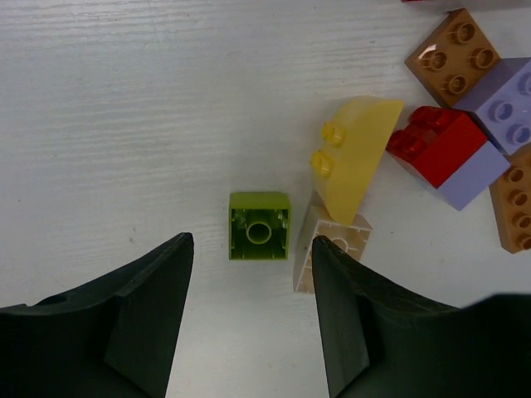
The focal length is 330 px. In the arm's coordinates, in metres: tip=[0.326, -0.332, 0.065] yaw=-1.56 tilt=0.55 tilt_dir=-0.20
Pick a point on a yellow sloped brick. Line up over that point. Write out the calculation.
Yellow sloped brick: pixel (353, 157)
Spot straight below the gripper: (247, 225)
Gap right in the image ≈ 0.046 m
Gap up in the image ≈ 0.037 m
Image right, in the arm's axes = (cos(yaw), sin(yaw)) = (cos(-1.56), sin(-1.56)) = (0.011, -1.000)
Image up, in the arm's axes = (-sin(yaw), cos(yaw)) = (1.000, 0.011)
Move = gap right × image right + gap up × image up = 0.046 × (0.011, -1.000) + 0.037 × (1.000, 0.011) = (0.038, -0.046) m
Goal = tip + move = (0.326, -0.332) + (0.038, -0.046) = (0.364, -0.378) m
Length of the move = √(0.038² + (-0.046)²) = 0.060 m
Lined up already (within 0.02 m)? 0.060 ≥ 0.02, so no
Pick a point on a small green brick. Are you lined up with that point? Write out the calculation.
Small green brick: pixel (260, 225)
Spot straight below the gripper: (247, 225)
Gap right in the image ≈ 0.007 m
Gap up in the image ≈ -0.003 m
Image right, in the arm's axes = (cos(yaw), sin(yaw)) = (cos(-1.56), sin(-1.56)) = (0.011, -1.000)
Image up, in the arm's axes = (-sin(yaw), cos(yaw)) = (1.000, 0.011)
Move = gap right × image right + gap up × image up = 0.007 × (0.011, -1.000) + (-0.003) × (1.000, 0.011) = (-0.003, -0.007) m
Goal = tip + move = (0.326, -0.332) + (-0.003, -0.007) = (0.323, -0.339) m
Length of the move = √((-0.003)² + (-0.007)²) = 0.008 m
Lined up (within 0.02 m)? 0.008 < 0.02, so yes
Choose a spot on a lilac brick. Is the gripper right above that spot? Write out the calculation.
Lilac brick: pixel (507, 112)
Spot straight below the gripper: (247, 225)
Gap right in the image ≈ 0.116 m
Gap up in the image ≈ 0.057 m
Image right, in the arm's axes = (cos(yaw), sin(yaw)) = (cos(-1.56), sin(-1.56)) = (0.011, -1.000)
Image up, in the arm's axes = (-sin(yaw), cos(yaw)) = (1.000, 0.011)
Move = gap right × image right + gap up × image up = 0.116 × (0.011, -1.000) + 0.057 × (1.000, 0.011) = (0.058, -0.115) m
Goal = tip + move = (0.326, -0.332) + (0.058, -0.115) = (0.384, -0.447) m
Length of the move = √(0.058² + (-0.115)²) = 0.129 m
Lined up (within 0.02 m)? 0.129 ≥ 0.02, so no
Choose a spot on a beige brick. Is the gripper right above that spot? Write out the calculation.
Beige brick: pixel (340, 235)
Spot straight below the gripper: (247, 225)
Gap right in the image ≈ 0.049 m
Gap up in the image ≈ -0.008 m
Image right, in the arm's axes = (cos(yaw), sin(yaw)) = (cos(-1.56), sin(-1.56)) = (0.011, -1.000)
Image up, in the arm's axes = (-sin(yaw), cos(yaw)) = (1.000, 0.011)
Move = gap right × image right + gap up × image up = 0.049 × (0.011, -1.000) + (-0.008) × (1.000, 0.011) = (-0.007, -0.049) m
Goal = tip + move = (0.326, -0.332) + (-0.007, -0.049) = (0.319, -0.381) m
Length of the move = √((-0.007)² + (-0.049)²) = 0.049 m
Lined up (within 0.02 m)? 0.049 ≥ 0.02, so no
